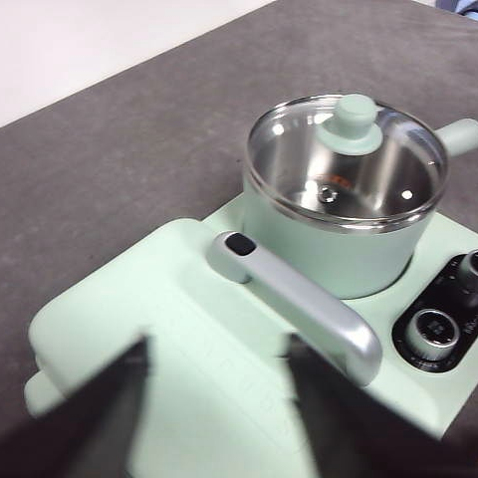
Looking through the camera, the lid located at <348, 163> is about thirty-five centimetres away.
